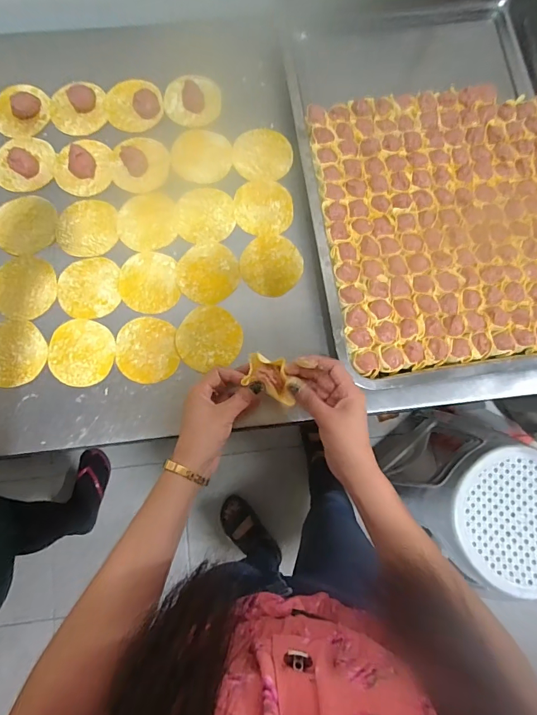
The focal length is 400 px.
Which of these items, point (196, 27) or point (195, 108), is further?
point (196, 27)

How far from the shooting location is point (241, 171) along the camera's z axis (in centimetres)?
55.8

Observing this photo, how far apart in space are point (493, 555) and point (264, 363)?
639 millimetres

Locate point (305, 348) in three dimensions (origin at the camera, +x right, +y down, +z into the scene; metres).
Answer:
(0.050, -0.012, 0.548)

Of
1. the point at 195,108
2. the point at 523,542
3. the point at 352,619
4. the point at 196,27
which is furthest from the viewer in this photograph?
the point at 523,542

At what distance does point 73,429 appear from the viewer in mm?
480

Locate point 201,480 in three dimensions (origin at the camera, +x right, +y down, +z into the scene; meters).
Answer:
(-0.066, 0.122, 0.399)

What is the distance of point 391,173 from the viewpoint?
0.533 metres

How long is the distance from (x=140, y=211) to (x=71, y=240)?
9.7 cm

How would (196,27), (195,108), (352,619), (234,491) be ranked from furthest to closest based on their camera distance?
(234,491) > (196,27) > (195,108) > (352,619)

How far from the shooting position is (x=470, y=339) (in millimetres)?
492

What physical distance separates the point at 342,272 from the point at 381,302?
0.061 metres

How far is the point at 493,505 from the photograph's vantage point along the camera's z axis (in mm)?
777

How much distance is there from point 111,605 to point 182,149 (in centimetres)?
53.2

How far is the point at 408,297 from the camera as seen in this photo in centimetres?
50.0

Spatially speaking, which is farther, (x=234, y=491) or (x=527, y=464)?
(x=234, y=491)

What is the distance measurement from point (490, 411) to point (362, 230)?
0.780 m

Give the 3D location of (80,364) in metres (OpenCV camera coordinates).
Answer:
(-0.233, 0.009, 0.496)

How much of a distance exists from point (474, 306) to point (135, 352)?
42.5 centimetres

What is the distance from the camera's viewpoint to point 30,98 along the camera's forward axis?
0.553 m

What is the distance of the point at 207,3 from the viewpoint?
63.1 cm

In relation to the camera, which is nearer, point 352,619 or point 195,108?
point 352,619

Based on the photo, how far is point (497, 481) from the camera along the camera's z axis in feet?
2.567
